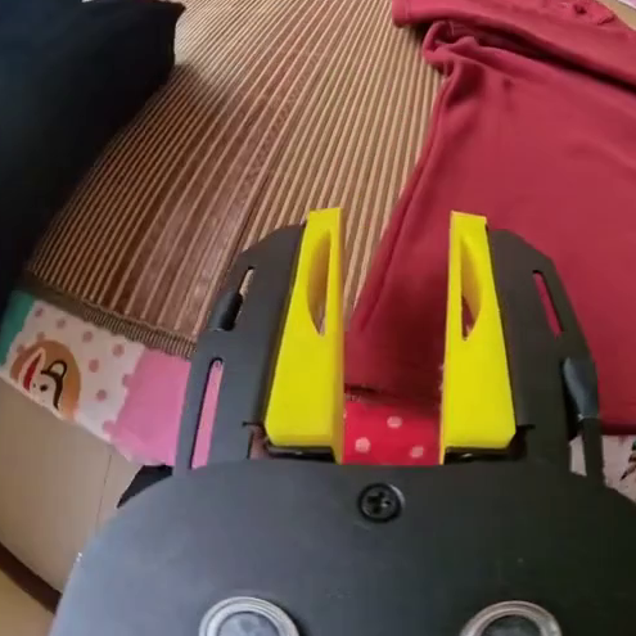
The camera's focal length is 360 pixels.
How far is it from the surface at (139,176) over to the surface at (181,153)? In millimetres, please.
roughly 46 mm
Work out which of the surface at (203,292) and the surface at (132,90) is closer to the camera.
the surface at (203,292)
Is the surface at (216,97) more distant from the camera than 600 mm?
no
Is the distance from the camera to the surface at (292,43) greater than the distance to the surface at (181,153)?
yes
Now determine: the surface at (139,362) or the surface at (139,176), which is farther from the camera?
the surface at (139,176)
